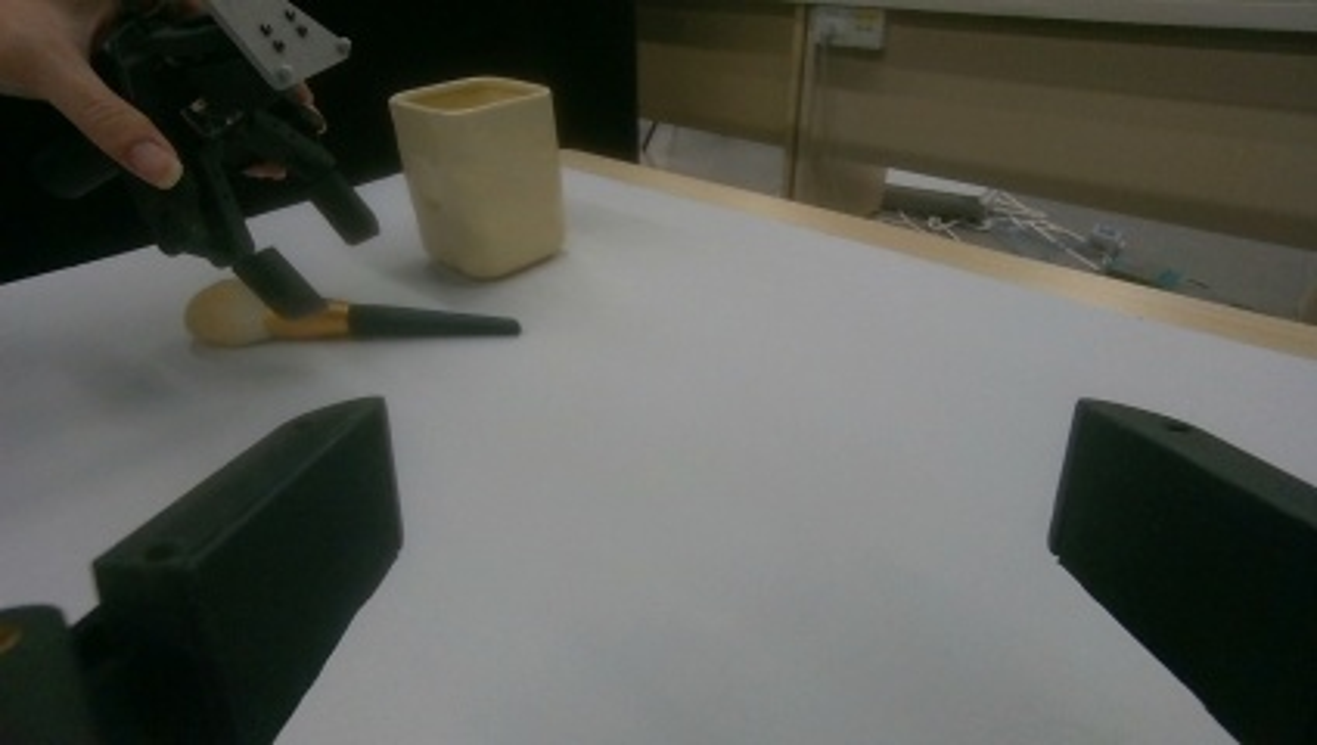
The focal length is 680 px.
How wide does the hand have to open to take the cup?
approx. 9.3 centimetres
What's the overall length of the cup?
approx. 13.4 centimetres
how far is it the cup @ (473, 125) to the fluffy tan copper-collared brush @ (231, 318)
approx. 16.9 centimetres
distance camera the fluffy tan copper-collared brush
approx. 36.4 centimetres
